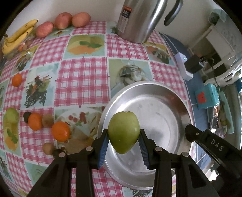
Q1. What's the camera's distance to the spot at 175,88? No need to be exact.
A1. 24 cm

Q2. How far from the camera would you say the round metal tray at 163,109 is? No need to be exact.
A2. 21 cm

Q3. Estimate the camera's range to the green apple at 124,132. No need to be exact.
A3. 9 cm

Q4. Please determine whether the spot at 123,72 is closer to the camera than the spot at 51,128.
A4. Nope

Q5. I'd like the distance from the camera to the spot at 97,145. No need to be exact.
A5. 8 cm

